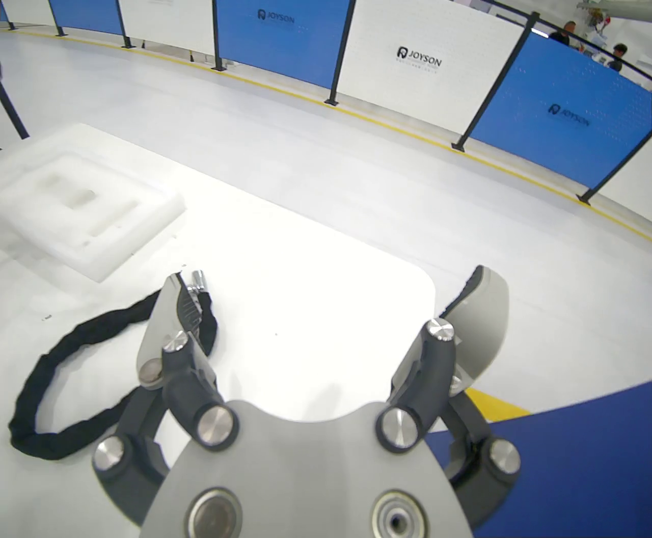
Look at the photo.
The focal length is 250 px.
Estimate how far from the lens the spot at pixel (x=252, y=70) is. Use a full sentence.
The depth of the spot at pixel (x=252, y=70) is 265.6 centimetres.
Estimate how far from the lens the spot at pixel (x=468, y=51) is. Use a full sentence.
The depth of the spot at pixel (x=468, y=51) is 206.9 centimetres.
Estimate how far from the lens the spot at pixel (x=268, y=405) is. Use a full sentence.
The depth of the spot at pixel (x=268, y=405) is 29.4 centimetres.
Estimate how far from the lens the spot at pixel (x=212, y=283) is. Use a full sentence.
The depth of the spot at pixel (x=212, y=283) is 38.5 centimetres.
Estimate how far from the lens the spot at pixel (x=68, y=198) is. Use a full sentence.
The depth of the spot at pixel (x=68, y=198) is 38.6 centimetres.
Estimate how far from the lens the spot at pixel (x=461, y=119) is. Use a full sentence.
The depth of the spot at pixel (x=461, y=119) is 246.4 centimetres.
